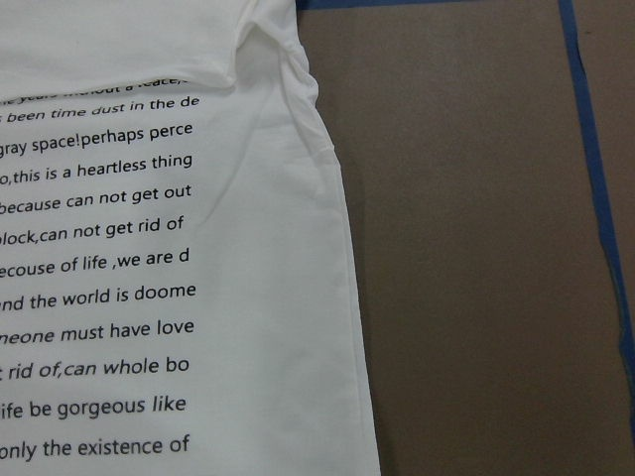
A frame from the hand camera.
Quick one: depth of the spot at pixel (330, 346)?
I'd estimate 0.271 metres.
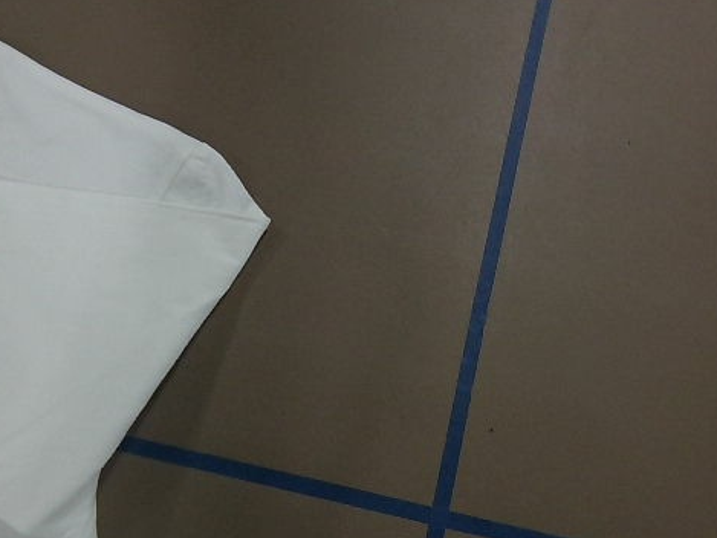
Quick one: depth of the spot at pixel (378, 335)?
I'd estimate 0.439 metres.
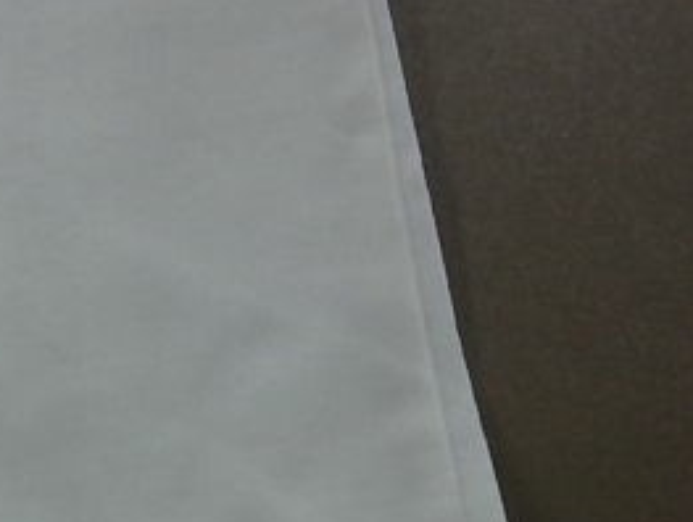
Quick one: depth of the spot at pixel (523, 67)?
I'd estimate 0.258 metres.
